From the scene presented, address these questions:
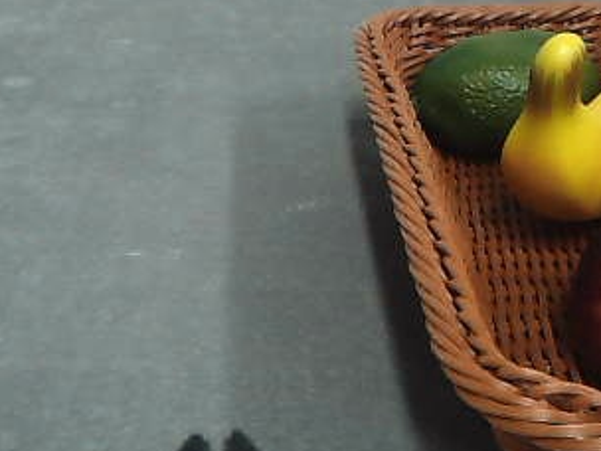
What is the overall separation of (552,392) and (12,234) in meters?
0.25

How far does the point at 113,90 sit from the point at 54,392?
26.1cm

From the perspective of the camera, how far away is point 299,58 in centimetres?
56.5

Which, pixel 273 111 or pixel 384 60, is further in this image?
pixel 273 111

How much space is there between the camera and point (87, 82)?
1.732ft

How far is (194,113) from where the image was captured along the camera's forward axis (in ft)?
1.61

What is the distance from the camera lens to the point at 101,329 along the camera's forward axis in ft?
1.07

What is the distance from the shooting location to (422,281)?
0.854 ft

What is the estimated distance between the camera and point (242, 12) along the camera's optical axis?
0.64 meters

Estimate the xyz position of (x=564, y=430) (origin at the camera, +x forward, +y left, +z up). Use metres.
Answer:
(0.212, -0.060, -0.047)

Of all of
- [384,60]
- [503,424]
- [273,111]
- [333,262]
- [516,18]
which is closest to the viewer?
[503,424]

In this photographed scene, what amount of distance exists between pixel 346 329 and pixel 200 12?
375 millimetres

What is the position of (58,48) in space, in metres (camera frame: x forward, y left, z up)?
(0.581, 0.159, 0.117)

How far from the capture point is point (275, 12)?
643 millimetres

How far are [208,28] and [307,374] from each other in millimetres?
361

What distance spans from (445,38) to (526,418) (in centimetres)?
26.7

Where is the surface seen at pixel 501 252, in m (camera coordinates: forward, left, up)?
(0.359, -0.078, -0.011)

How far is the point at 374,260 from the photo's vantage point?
0.37m

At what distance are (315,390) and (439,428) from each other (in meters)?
0.04

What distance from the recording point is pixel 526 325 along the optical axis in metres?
0.32

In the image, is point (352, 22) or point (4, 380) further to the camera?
point (352, 22)

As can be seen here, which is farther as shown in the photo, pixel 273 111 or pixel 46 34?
pixel 46 34

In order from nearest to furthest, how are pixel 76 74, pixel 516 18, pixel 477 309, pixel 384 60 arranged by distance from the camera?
1. pixel 477 309
2. pixel 384 60
3. pixel 516 18
4. pixel 76 74
